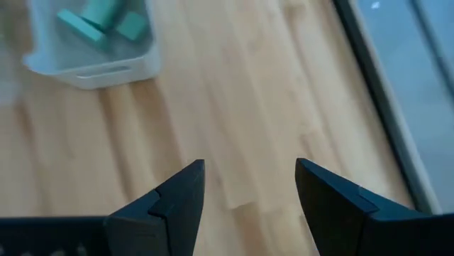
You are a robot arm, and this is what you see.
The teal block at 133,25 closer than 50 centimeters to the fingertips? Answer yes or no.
Yes
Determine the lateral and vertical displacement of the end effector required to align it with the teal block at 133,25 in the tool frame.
Left: 15.2 centimeters, up: 7.7 centimeters
